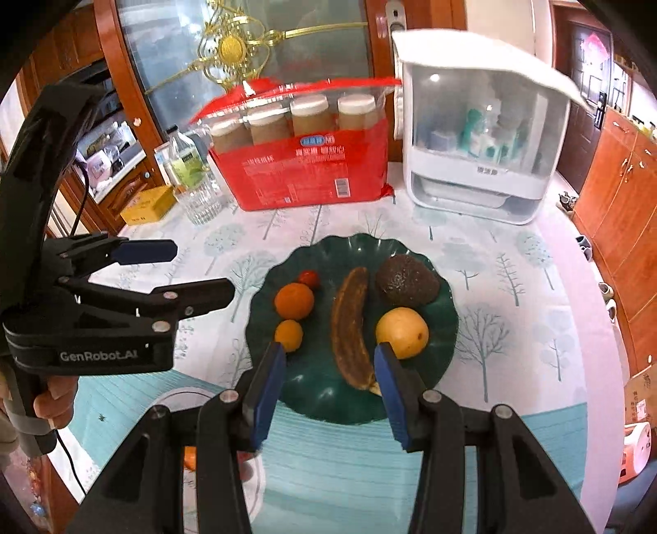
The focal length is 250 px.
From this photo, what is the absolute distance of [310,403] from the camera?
8.90 inches

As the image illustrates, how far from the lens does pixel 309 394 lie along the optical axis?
0.235m

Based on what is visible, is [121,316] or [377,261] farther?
[377,261]

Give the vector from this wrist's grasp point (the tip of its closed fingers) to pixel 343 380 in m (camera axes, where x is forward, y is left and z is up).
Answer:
(0.119, -0.013, -0.066)

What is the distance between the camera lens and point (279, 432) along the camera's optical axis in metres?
0.227

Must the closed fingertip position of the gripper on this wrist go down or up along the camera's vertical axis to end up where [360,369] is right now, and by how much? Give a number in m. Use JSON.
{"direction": "down", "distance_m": 0.046}

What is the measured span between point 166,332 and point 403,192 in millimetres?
445

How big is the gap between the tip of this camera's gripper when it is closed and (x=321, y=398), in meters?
0.129

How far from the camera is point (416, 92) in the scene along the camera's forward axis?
0.245m

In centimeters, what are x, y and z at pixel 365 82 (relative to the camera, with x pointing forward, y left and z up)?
(25.8, -4.9, 27.2)

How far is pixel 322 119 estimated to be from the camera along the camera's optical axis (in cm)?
29.9

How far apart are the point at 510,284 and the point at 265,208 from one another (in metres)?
0.431

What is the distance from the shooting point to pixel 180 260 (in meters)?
0.411

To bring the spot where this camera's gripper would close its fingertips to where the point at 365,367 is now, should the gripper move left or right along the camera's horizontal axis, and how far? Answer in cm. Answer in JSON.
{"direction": "right", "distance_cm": 3.3}

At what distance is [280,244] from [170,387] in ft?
0.899

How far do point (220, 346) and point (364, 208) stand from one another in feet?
1.026

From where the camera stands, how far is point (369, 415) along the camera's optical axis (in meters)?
0.208

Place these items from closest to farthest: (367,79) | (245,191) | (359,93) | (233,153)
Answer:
(367,79) → (359,93) → (233,153) → (245,191)

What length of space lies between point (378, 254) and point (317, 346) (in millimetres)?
142

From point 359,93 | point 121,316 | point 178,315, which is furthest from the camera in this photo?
point 359,93

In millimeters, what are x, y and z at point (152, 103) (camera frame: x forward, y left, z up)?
(432, 494, 502)

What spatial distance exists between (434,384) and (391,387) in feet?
0.523

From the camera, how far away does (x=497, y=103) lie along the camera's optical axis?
0.219 meters

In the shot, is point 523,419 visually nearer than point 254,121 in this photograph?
Yes

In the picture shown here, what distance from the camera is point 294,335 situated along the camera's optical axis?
10.33 inches

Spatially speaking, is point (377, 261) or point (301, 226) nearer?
point (377, 261)

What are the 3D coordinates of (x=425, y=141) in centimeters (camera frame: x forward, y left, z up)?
(29.9, -13.7, 20.1)
